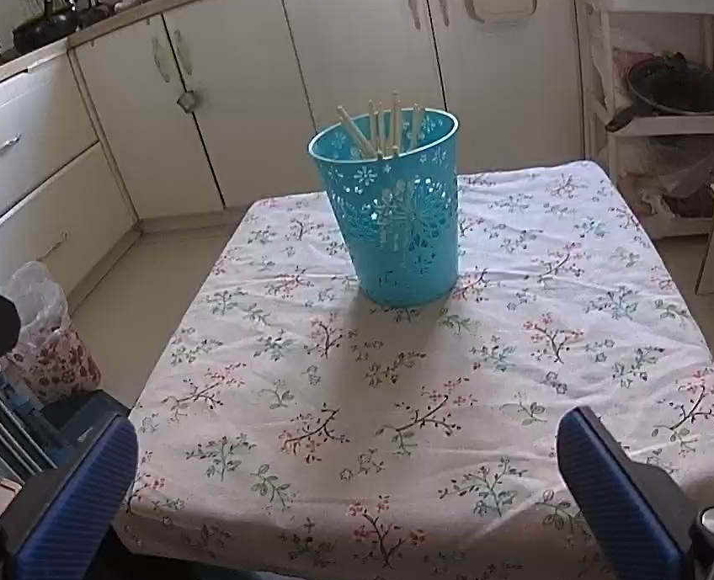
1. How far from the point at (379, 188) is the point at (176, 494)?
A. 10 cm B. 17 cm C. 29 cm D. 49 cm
C.
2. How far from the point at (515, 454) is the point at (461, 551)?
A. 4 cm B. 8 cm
B.
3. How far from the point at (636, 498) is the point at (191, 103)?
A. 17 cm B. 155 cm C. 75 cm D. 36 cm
B.
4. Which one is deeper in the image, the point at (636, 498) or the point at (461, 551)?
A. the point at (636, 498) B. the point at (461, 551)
B.
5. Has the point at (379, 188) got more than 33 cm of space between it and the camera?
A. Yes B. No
A.
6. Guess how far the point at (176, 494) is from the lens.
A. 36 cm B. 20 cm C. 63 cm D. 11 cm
A.
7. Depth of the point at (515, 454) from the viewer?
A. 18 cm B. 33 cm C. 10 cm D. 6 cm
B.
